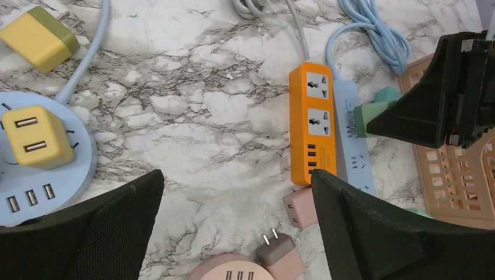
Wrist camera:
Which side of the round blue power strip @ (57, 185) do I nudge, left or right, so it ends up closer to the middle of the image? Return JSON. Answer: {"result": "left"}
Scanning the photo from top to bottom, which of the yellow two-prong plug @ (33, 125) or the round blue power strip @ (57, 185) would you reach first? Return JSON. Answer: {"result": "the yellow two-prong plug"}
